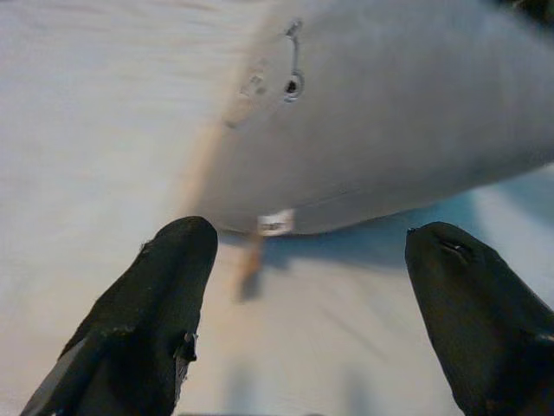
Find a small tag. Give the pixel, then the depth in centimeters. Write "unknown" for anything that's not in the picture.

column 275, row 224, 23.3 cm

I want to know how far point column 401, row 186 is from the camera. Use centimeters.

20.3

